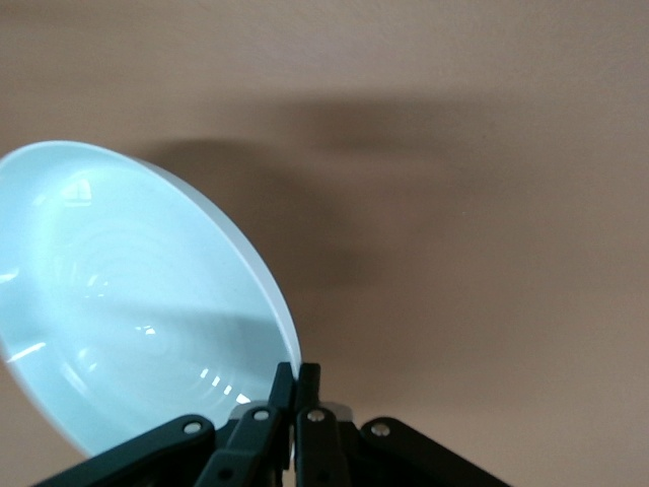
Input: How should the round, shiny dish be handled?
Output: Grip it firmly but gently by the rim, since its glossy surface could slip.
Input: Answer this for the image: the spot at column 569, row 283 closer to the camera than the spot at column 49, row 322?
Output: No
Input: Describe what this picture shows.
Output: A black two-fingered gripper is at the edge of a shiny, pale bluish-white round dish, above a plain brownish surface with soft shadows.
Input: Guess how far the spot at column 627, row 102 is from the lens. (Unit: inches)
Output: Looks like 9.0 in.
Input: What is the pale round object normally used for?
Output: Holding or serving food
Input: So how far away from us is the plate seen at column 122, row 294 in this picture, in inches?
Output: Somewhere near 7.5 in.
